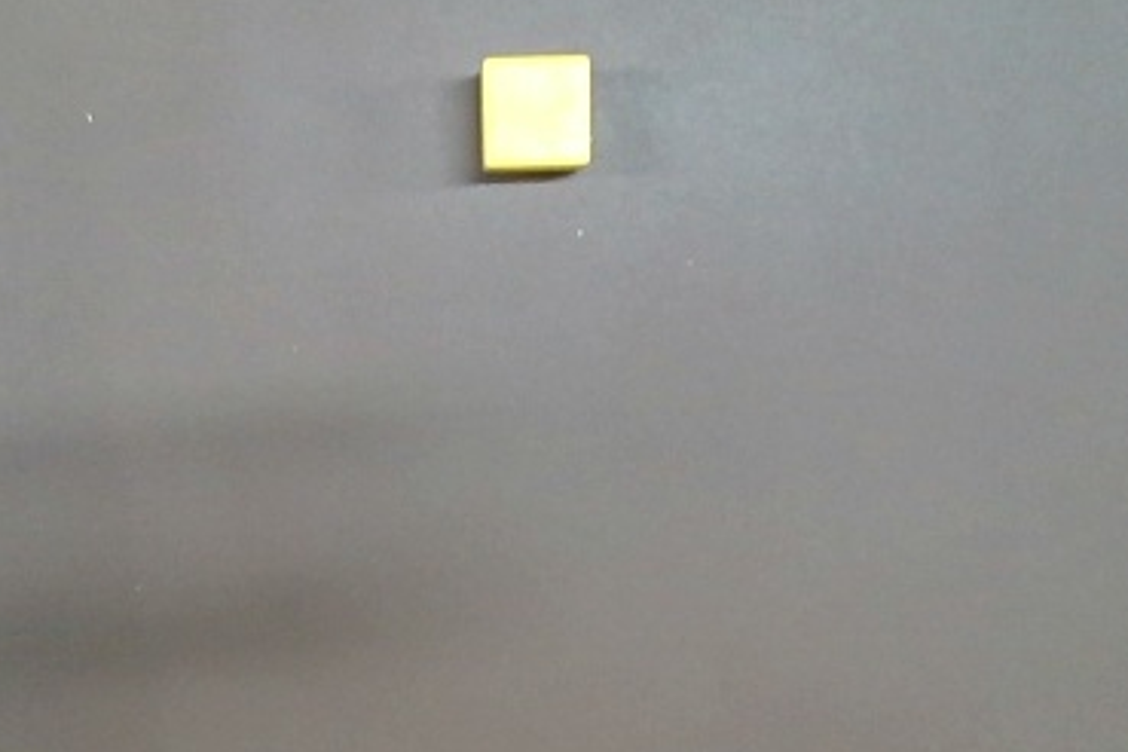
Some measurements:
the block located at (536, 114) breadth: 5 cm
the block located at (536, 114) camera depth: 56 cm
